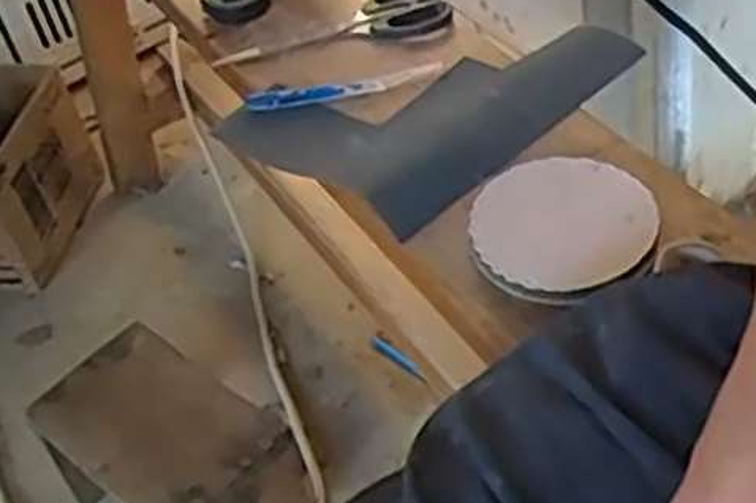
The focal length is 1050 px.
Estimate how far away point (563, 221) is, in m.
0.673
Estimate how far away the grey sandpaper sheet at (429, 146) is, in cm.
81.4
